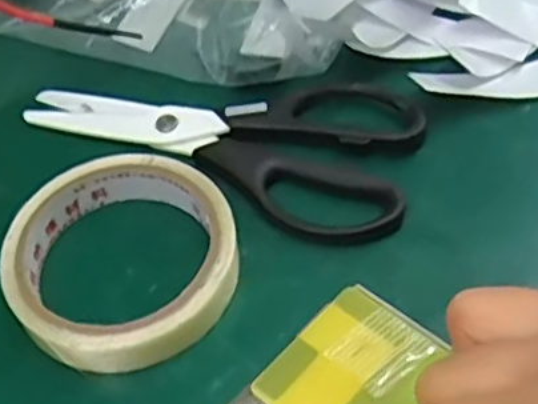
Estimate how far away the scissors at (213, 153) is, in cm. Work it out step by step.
Edge pixels: (27, 109), (406, 206)
Actual size across the line of sight ≈ 18.6 cm
Size in pixels = √((406 - 27)² + (206 - 109)²) = 391 px
Focal length ≈ 770 px
Distance = focal length × actual size / size in pixels = 770 × 18.6 / 391 = 36.6 cm
